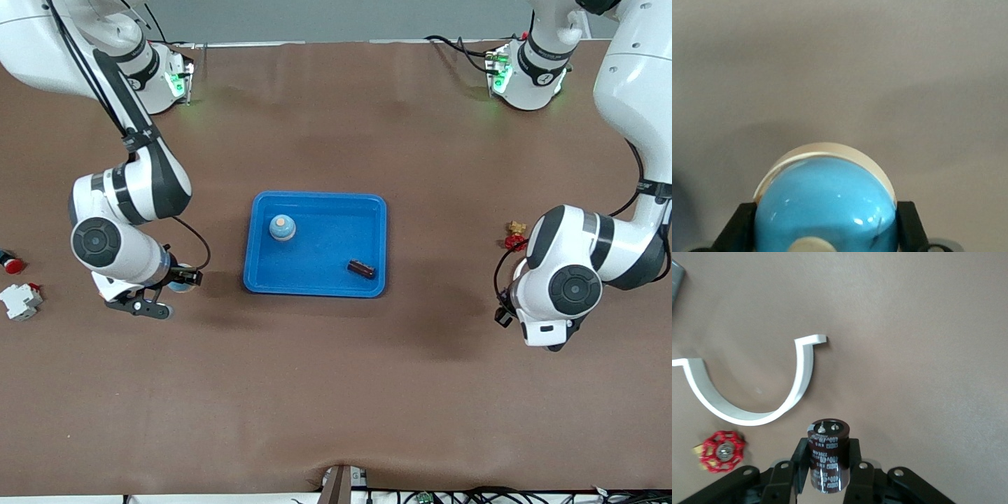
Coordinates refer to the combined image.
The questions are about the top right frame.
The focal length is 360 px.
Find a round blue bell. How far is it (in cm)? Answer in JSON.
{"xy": [825, 231], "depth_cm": 12.2}
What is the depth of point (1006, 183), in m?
0.265
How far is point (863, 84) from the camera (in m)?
0.242
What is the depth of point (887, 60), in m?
0.238
